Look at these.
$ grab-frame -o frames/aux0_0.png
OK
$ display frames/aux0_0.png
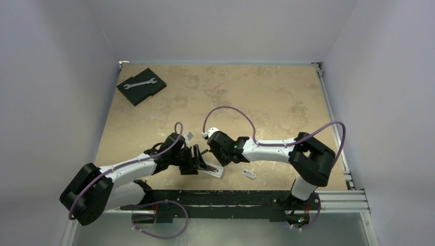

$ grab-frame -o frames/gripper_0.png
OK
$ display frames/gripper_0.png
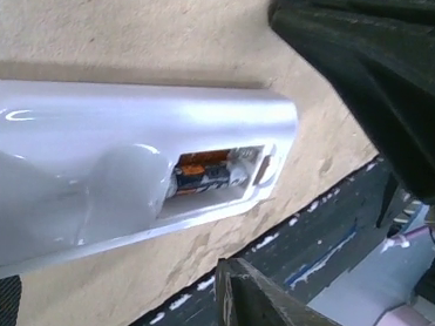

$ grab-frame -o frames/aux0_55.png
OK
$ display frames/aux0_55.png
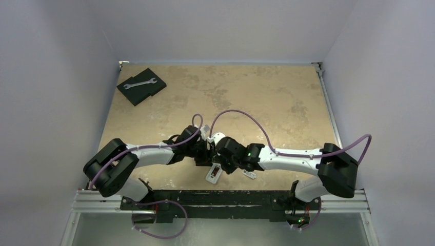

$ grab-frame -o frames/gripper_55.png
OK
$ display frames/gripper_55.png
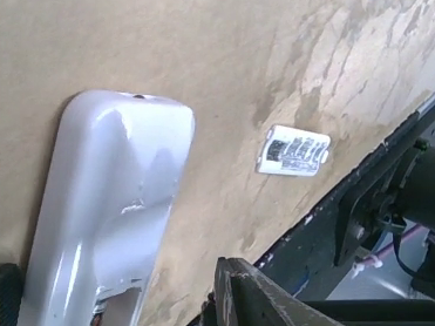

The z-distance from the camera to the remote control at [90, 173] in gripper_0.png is 0.120 m.
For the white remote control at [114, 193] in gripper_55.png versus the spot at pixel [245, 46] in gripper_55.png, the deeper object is the spot at pixel [245, 46] in gripper_55.png.
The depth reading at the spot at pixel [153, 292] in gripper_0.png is 0.215 m.
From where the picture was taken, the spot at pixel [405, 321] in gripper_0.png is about 0.772 m away.
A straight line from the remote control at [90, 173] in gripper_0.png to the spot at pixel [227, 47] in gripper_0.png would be 0.074 m long.
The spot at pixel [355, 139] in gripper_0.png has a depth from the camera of 0.313 m.
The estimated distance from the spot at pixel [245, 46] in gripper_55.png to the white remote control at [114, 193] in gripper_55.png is 0.088 m.
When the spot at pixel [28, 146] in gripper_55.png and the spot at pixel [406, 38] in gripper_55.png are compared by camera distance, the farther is the spot at pixel [406, 38] in gripper_55.png.
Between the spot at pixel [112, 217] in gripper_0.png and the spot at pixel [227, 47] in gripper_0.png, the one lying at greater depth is the spot at pixel [227, 47] in gripper_0.png.
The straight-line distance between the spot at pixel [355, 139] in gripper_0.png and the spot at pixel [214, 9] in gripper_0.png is 0.181 m.
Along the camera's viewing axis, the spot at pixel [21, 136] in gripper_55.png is 0.126 m out.
